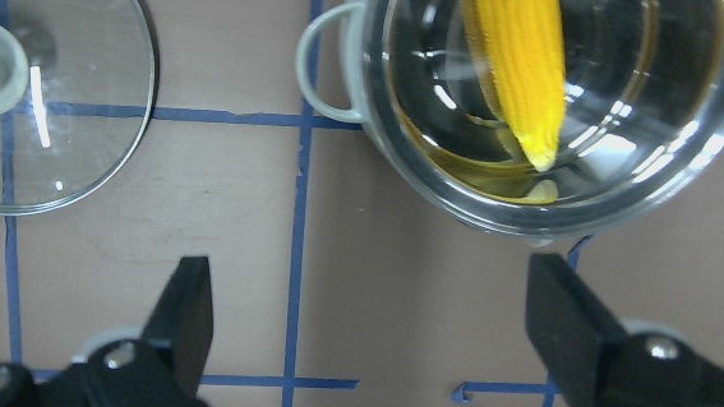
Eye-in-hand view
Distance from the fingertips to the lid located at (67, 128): 0.384 metres.
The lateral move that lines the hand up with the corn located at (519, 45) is 0.105 metres right.
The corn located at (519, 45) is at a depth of 0.377 metres.
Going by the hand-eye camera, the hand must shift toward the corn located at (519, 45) up.
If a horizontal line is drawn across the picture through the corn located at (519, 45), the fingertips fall below it.
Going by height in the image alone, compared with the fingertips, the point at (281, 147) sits higher.
